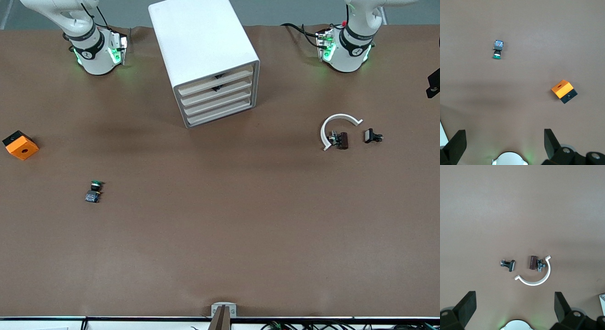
Camera-to-table seen at (502, 138) range? Answer in centimeters.
=> 68.2 cm
Camera-to-spot at pixel (523, 143) range? Answer in centimeters.
=> 69.1 cm
Camera-to-spot at pixel (584, 108) range? Answer in centimeters.
=> 66.2 cm
